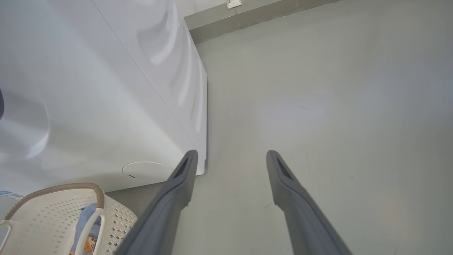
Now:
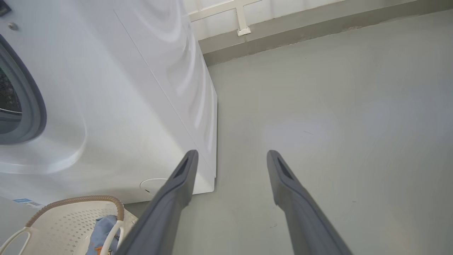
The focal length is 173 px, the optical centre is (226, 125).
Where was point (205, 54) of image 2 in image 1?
[192, 30]
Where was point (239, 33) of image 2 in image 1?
[229, 5]
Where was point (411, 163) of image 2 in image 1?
[413, 136]
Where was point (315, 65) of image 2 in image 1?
[311, 37]
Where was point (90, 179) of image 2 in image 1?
[67, 166]
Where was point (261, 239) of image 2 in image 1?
[255, 221]
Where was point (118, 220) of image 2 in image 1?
[97, 208]
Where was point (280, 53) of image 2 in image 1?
[273, 26]
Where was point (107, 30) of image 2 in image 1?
out of view
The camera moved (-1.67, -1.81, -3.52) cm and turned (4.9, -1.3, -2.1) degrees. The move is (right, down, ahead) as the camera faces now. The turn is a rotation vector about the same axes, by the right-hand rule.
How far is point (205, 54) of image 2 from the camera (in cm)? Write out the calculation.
In image 1: (192, 30)
Lens distortion: small
With the camera's turn undone = (192, 30) rotated by (-4.9, 1.3, 2.1) degrees = (200, 48)
Parallax in y = 48 − 54 = -6 px, too small to triangulate
Estimated depth ≈ 87.8 cm
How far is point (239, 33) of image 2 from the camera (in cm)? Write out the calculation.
In image 1: (229, 5)
Lens distortion: small
With the camera's turn undone = (229, 5) rotated by (-4.9, 1.3, 2.1) degrees = (237, 26)
Parallax in y = 26 − 33 = -7 px, too small to triangulate
Estimated depth ≈ 90.0 cm
